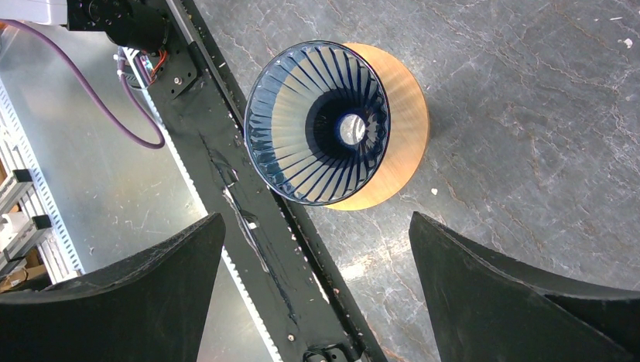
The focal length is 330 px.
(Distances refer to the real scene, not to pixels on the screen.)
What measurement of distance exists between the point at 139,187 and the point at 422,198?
1.488 ft

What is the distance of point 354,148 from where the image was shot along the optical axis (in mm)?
255

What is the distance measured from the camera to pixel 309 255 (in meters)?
0.438

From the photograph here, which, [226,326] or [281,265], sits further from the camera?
[226,326]

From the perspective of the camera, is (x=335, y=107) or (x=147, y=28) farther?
(x=147, y=28)

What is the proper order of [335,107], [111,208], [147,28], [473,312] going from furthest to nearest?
1. [111,208]
2. [147,28]
3. [335,107]
4. [473,312]

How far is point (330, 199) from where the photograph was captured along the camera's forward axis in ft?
0.658

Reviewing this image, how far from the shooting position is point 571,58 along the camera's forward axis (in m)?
0.298

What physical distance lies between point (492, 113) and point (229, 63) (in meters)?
0.335

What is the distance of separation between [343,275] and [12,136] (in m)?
0.774

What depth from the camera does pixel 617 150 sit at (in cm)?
29.1

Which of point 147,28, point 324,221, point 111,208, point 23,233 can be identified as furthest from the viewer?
point 23,233

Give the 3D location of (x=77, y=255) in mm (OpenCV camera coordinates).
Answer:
(-477, 147, 650)

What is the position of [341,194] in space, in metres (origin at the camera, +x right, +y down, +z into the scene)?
(0.013, 0.008, 0.199)

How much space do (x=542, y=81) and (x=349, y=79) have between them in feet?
0.698

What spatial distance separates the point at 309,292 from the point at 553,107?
342mm

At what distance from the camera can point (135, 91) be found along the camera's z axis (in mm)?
538

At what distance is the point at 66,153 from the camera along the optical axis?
633 millimetres

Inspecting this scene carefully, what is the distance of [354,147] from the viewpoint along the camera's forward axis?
0.255 m

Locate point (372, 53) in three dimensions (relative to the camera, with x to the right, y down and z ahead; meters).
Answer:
(0.036, -0.088, 0.229)

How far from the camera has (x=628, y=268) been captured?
0.296 meters

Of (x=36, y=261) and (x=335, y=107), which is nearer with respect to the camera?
(x=335, y=107)

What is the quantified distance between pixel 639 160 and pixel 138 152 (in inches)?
24.93
